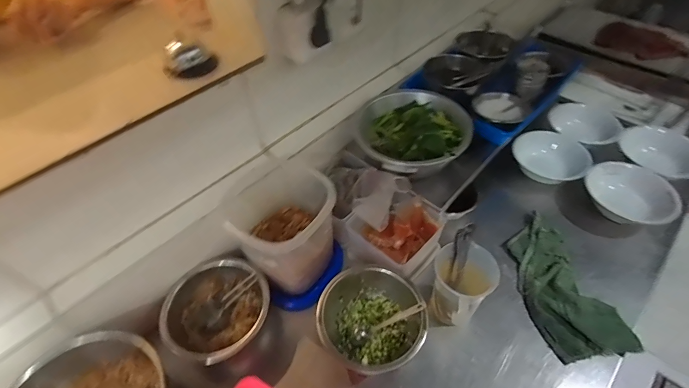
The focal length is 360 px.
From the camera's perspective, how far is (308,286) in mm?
651

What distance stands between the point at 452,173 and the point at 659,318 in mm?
1315

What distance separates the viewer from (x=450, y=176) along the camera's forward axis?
2.552ft

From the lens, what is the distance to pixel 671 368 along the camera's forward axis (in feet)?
4.423

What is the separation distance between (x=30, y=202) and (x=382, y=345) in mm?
554

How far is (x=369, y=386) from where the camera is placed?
1.876ft

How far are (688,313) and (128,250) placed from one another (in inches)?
76.49

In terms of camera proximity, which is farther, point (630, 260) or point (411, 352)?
point (630, 260)

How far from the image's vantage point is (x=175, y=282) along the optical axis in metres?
0.594

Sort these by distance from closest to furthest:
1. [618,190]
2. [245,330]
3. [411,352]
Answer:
1. [411,352]
2. [245,330]
3. [618,190]

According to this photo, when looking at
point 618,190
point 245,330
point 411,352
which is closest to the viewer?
point 411,352

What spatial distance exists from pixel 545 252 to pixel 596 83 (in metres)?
0.733

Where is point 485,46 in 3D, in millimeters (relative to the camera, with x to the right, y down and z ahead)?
(352, -369, 901)

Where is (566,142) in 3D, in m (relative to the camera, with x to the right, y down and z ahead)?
(0.509, -0.118, 0.828)

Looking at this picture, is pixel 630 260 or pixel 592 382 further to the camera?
pixel 630 260

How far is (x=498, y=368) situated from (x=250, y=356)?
16.45 inches

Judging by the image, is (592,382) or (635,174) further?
(635,174)

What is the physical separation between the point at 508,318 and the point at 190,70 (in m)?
0.660

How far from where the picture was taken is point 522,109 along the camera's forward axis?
0.762 m

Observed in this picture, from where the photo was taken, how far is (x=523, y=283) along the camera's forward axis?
64.6cm

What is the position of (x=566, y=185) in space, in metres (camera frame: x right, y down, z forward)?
(0.468, -0.018, 0.759)

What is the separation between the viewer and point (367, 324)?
0.620 metres

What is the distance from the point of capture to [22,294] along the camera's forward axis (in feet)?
1.633
